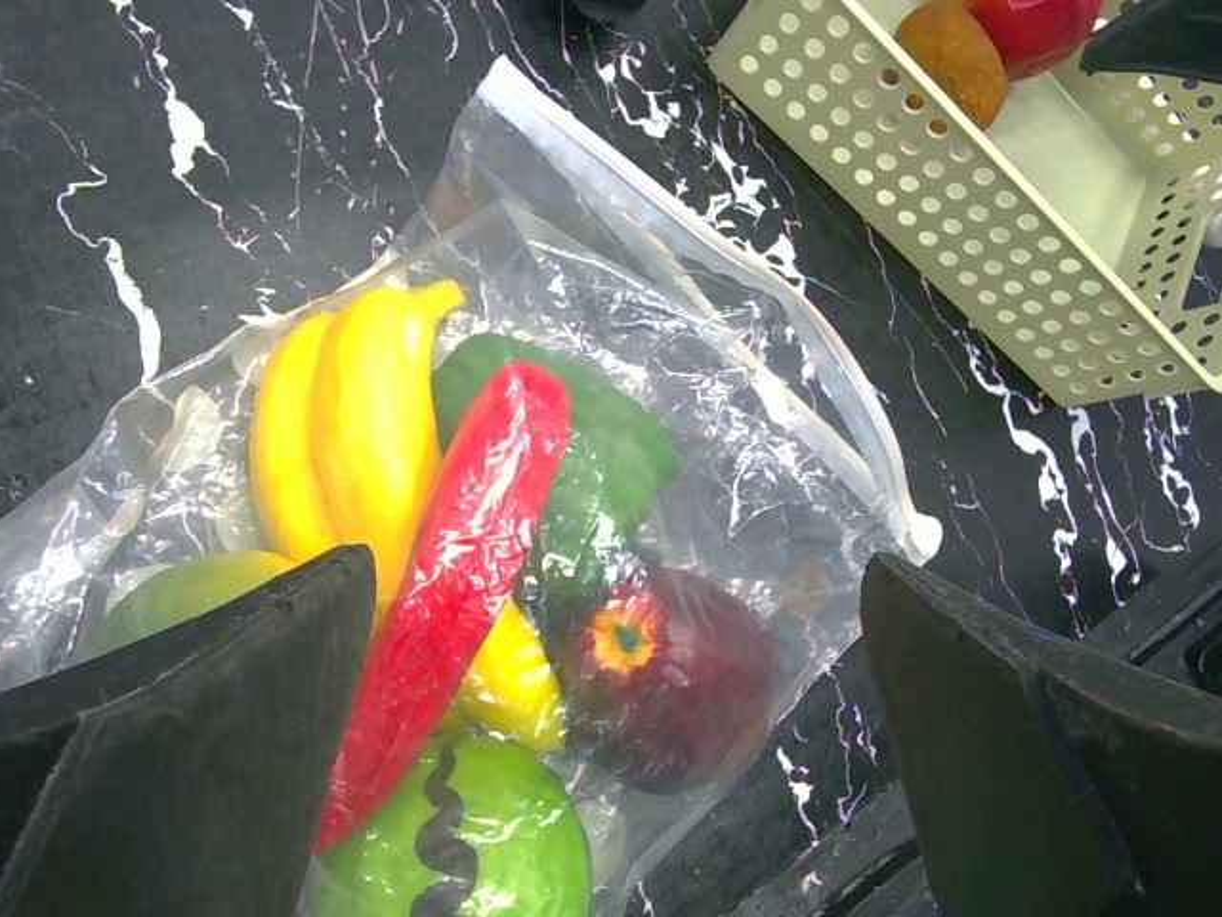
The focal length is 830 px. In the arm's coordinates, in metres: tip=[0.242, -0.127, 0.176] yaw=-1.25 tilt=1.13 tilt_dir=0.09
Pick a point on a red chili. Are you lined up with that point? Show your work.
Red chili: at (503, 457)
Spot straight below the gripper: (485, 586)
Offset right in the picture ~ 0.003 m
Offset up in the picture ~ 0.035 m
Picture right, in the arm's axes = (cos(yaw), sin(yaw)) = (cos(-1.25), sin(-1.25)) = (0.315, -0.949)
Picture up, in the arm's axes = (-sin(yaw), cos(yaw)) = (0.949, 0.315)
Move = offset right * picture right + offset up * picture up = 0.003 * (0.315, -0.949) + 0.035 * (0.949, 0.315) = (0.034, 0.008) m
Goal = tip + move = (0.242, -0.127) + (0.034, 0.008) = (0.276, -0.119) m
Distance to move = sqrt(0.034**2 + 0.008**2) = 0.035 m
Lined up (within 0.02 m)? 0.035 >= 0.02, so no
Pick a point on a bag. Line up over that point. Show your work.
Bag: at (722, 507)
Spot straight below the gripper: (485, 586)
Offset right in the picture ~ 0.095 m
Offset up in the picture ~ 0.032 m
Picture right, in the arm's axes = (cos(yaw), sin(yaw)) = (cos(-1.25), sin(-1.25)) = (0.315, -0.949)
Picture up, in the arm's axes = (-sin(yaw), cos(yaw)) = (0.949, 0.315)
Move = offset right * picture right + offset up * picture up = 0.095 * (0.315, -0.949) + 0.032 * (0.949, 0.315) = (0.060, -0.080) m
Goal = tip + move = (0.242, -0.127) + (0.060, -0.080) = (0.302, -0.207) m
Distance to move = sqrt(0.060**2 + (-0.080)**2) = 0.100 m
Lined up to begin with (within 0.02 m)? 0.100 >= 0.02, so no
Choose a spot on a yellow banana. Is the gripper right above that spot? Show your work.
Yellow banana: at (289, 501)
Spot straight below the gripper: (485, 586)
Offset right in the picture ~ -0.048 m
Offset up in the picture ~ 0.024 m
Picture right, in the arm's axes = (cos(yaw), sin(yaw)) = (cos(-1.25), sin(-1.25)) = (0.315, -0.949)
Picture up, in the arm's axes = (-sin(yaw), cos(yaw)) = (0.949, 0.315)
Move = offset right * picture right + offset up * picture up = -0.048 * (0.315, -0.949) + 0.024 * (0.949, 0.315) = (0.008, 0.053) m
Goal = tip + move = (0.242, -0.127) + (0.008, 0.053) = (0.250, -0.074) m
Distance to move = sqrt(0.008**2 + 0.053**2) = 0.054 m
Lined up (within 0.02 m)? 0.054 >= 0.02, so no
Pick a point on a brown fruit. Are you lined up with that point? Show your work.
Brown fruit: at (970, 81)
Spot straight below the gripper: (485, 586)
Offset right in the picture ~ 0.243 m
Offset up in the picture ~ 0.252 m
Picture right, in the arm's axes = (cos(yaw), sin(yaw)) = (cos(-1.25), sin(-1.25)) = (0.315, -0.949)
Picture up, in the arm's axes = (-sin(yaw), cos(yaw)) = (0.949, 0.315)
Move = offset right * picture right + offset up * picture up = 0.243 * (0.315, -0.949) + 0.252 * (0.949, 0.315) = (0.316, -0.151) m
Goal = tip + move = (0.242, -0.127) + (0.316, -0.151) = (0.558, -0.278) m
Distance to move = sqrt(0.316**2 + (-0.151)**2) = 0.350 m
Lined up (within 0.02 m)? 0.350 >= 0.02, so no
